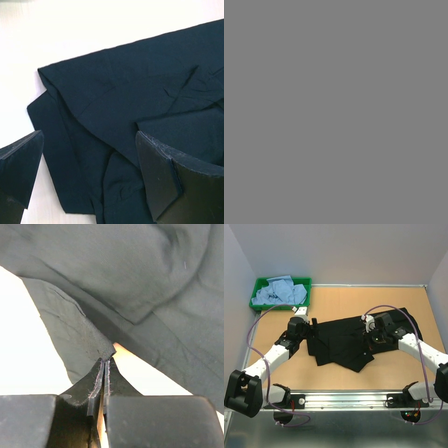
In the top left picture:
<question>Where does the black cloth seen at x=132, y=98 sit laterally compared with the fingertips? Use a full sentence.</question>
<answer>Compared with the fingertips, the black cloth seen at x=132, y=98 sits off to the side by 0.060 meters to the right.</answer>
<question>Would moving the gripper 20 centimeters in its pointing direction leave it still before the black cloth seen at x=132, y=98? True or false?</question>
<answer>false</answer>
